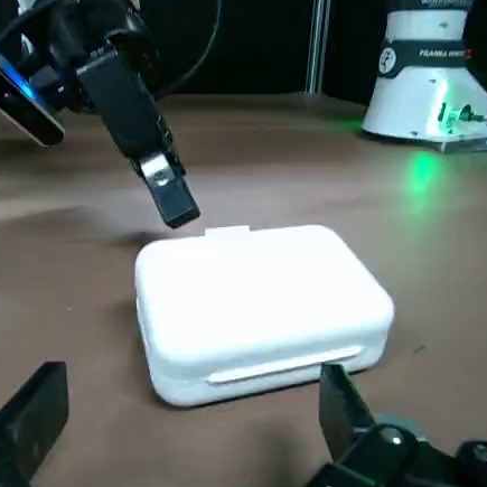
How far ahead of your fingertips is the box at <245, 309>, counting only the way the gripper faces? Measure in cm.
2.4
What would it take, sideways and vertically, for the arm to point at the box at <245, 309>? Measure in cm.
right 1.9 and up 1.5
